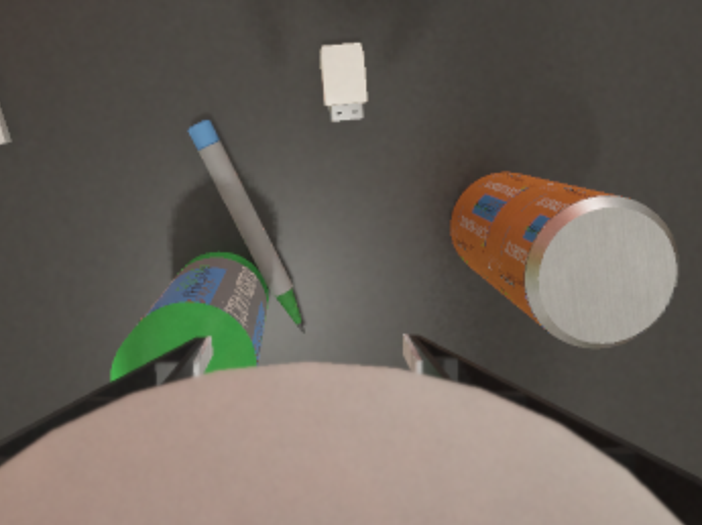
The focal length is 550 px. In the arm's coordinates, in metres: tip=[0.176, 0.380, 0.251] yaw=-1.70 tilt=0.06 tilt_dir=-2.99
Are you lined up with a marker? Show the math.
Marker: at (245, 216)
Where the gripper would land: (302, 216)
Offset right in the image ≈ -0.033 m
Offset up in the image ≈ 0.002 m
Image right, in the arm's axes = (cos(yaw), sin(yaw)) = (cos(-1.70), sin(-1.70)) = (-0.129, -0.992)
Image up, in the arm's axes = (-sin(yaw), cos(yaw)) = (0.992, -0.129)
Move = offset right · image right + offset up · image up = -0.033 · (-0.129, -0.992) + 0.002 · (0.992, -0.129) = (0.006, 0.032) m
Goal = tip + move = (0.176, 0.380) + (0.006, 0.032) = (0.182, 0.412) m
Distance to move = √(0.006² + 0.032²) = 0.033 m
Lined up (within 0.02 m)? 0.033 ≥ 0.02, so no
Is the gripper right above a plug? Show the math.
Plug: at (344, 80)
Where the gripper would land: (302, 216)
Offset right in the image ≈ 0.025 m
Offset up in the image ≈ 0.082 m
Image right, in the arm's axes = (cos(yaw), sin(yaw)) = (cos(-1.70), sin(-1.70)) = (-0.129, -0.992)
Image up, in the arm's axes = (-sin(yaw), cos(yaw)) = (0.992, -0.129)
Move = offset right · image right + offset up · image up = 0.025 · (-0.129, -0.992) + 0.082 · (0.992, -0.129) = (0.078, -0.035) m
Goal = tip + move = (0.176, 0.380) + (0.078, -0.035) = (0.254, 0.345) m
Distance to move = √(0.078² + (-0.035)²) = 0.085 m
Lined up (within 0.02 m)? 0.085 ≥ 0.02, so no
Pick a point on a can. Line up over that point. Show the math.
Can: at (568, 255)
Where the gripper would land: (302, 216)
Offset right in the image ≈ 0.108 m
Offset up in the image ≈ 0.004 m
Image right, in the arm's axes = (cos(yaw), sin(yaw)) = (cos(-1.70), sin(-1.70)) = (-0.129, -0.992)
Image up, in the arm's axes = (-sin(yaw), cos(yaw)) = (0.992, -0.129)
Move = offset right · image right + offset up · image up = 0.108 · (-0.129, -0.992) + 0.004 · (0.992, -0.129) = (-0.010, -0.108) m
Goal = tip + move = (0.176, 0.380) + (-0.010, -0.108) = (0.166, 0.272) m
Distance to move = √((-0.010)² + (-0.108)²) = 0.108 m
Lined up already (within 0.02 m)? 0.108 ≥ 0.02, so no
